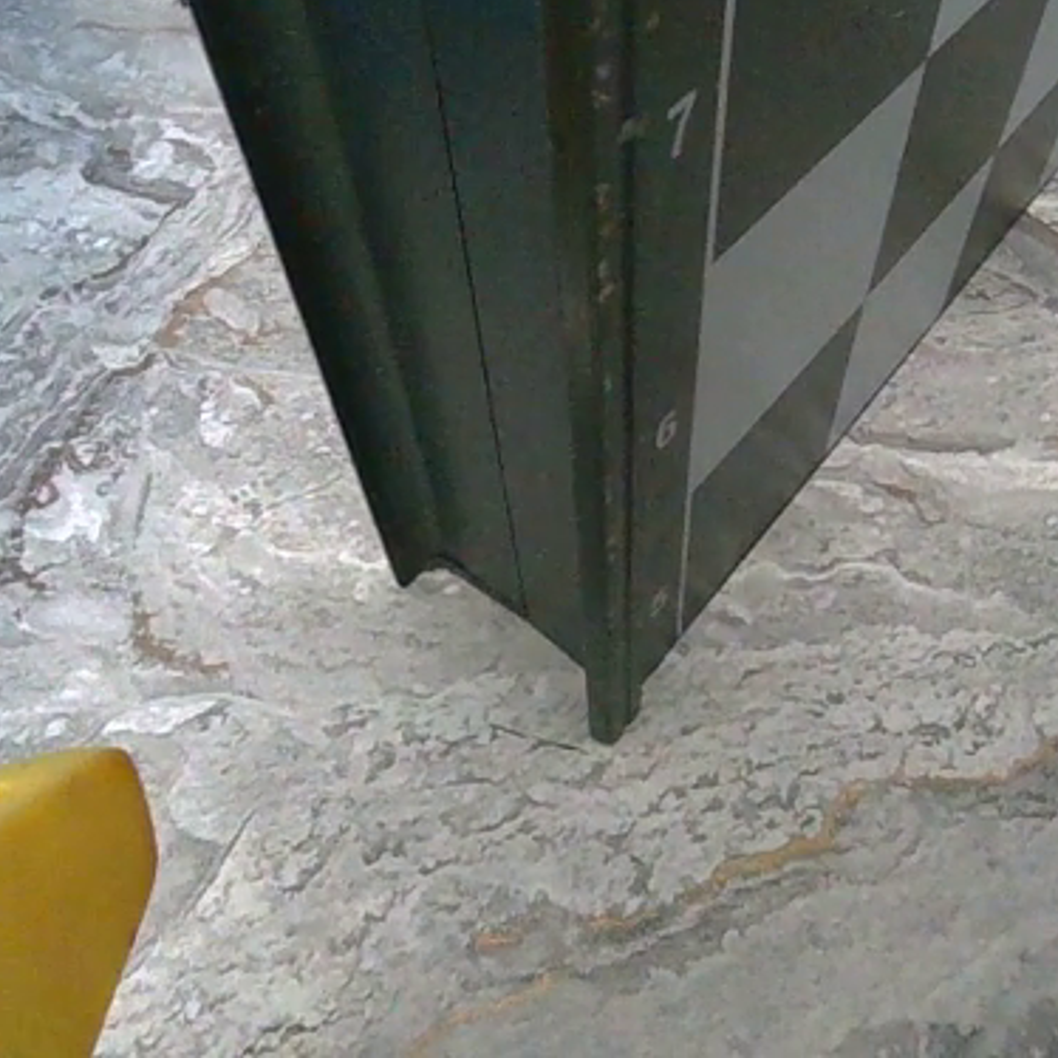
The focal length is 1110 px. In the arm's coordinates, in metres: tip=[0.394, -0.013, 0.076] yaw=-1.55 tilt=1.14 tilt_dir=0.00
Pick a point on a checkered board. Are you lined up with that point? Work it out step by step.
Checkered board: pixel (881, 69)
Going straight down, the gripper lands at: (682, 961)
Error right in the image ~ 0.018 m
Error up in the image ~ 0.061 m
Image right, in the arm's axes = (cos(yaw), sin(yaw)) = (cos(-1.55), sin(-1.55)) = (0.021, -1.000)
Image up, in the arm's axes = (-sin(yaw), cos(yaw)) = (1.000, 0.021)
Move = error right * image right + error up * image up = 0.018 * (0.021, -1.000) + 0.061 * (1.000, 0.021) = (0.061, -0.017) m
Target = tip + move = (0.394, -0.013) + (0.061, -0.017) = (0.455, -0.030) m
Length of the move = sqrt(0.061**2 + (-0.017)**2) = 0.063 m
Lined up (within 0.02 m)? 0.063 >= 0.02, so no
